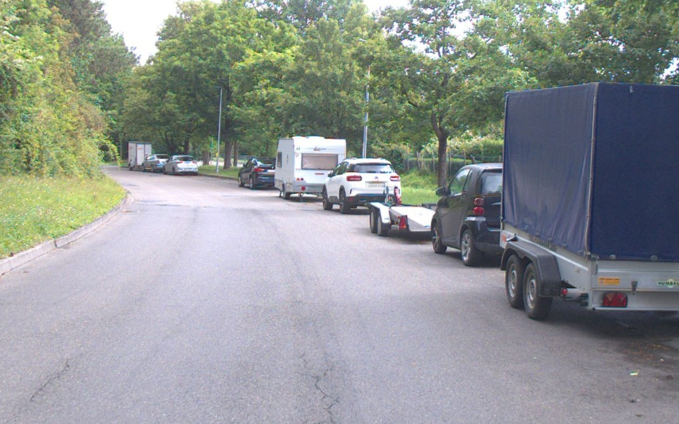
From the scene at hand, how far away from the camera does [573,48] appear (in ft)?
51.4

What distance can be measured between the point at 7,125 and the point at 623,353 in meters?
18.3

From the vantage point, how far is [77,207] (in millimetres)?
21869

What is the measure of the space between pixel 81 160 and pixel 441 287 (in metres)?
26.6

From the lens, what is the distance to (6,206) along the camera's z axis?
1764 centimetres

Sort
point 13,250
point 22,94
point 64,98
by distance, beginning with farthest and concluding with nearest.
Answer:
point 64,98 → point 22,94 → point 13,250

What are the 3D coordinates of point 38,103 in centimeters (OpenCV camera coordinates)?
(-865, -297, 2513)

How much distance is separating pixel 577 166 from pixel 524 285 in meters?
1.62

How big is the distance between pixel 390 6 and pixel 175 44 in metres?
41.8

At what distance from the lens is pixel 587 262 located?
27.5 feet

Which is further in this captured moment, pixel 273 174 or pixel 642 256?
pixel 273 174

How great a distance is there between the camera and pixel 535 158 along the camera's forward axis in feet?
32.3

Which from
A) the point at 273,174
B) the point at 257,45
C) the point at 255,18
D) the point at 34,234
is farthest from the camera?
the point at 255,18

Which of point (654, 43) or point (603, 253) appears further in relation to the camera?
point (654, 43)

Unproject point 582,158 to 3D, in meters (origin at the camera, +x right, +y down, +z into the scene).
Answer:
(2.33, -0.48, 8.34)

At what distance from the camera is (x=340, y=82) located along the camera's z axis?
43.9 metres

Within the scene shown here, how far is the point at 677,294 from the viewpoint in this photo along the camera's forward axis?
26.8 feet

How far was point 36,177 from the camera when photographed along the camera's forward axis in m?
25.7

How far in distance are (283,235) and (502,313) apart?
10267mm

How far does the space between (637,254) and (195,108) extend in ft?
204

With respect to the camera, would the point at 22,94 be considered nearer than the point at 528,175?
No

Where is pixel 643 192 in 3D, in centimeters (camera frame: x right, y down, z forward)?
(278, -17, 795)

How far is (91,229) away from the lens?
64.2ft
